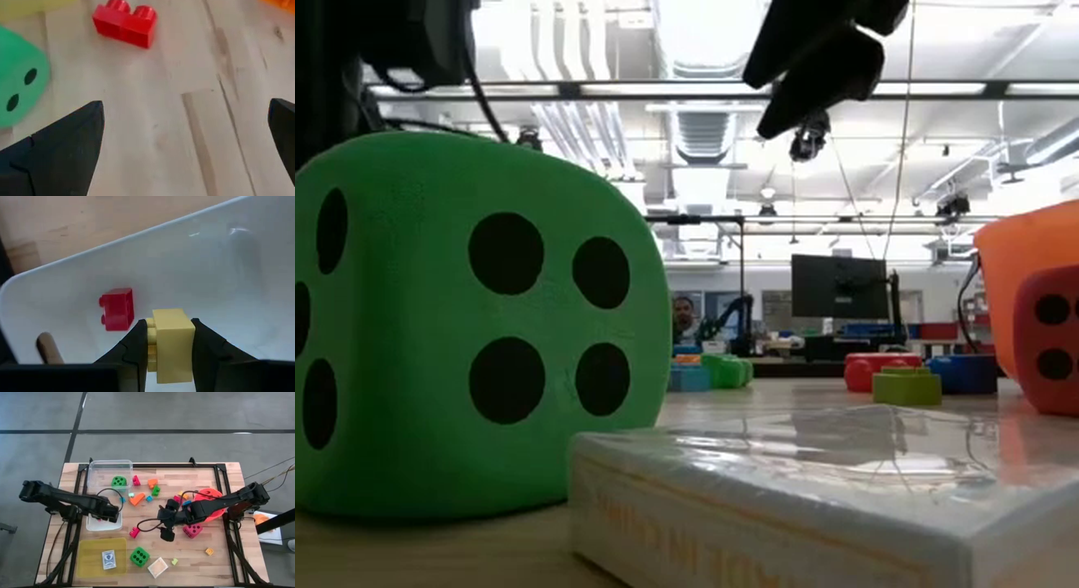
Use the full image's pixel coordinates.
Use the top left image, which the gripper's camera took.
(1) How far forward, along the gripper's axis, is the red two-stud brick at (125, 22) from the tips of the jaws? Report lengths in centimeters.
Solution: Around 18.1 cm
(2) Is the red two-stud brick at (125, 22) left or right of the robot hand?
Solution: Left
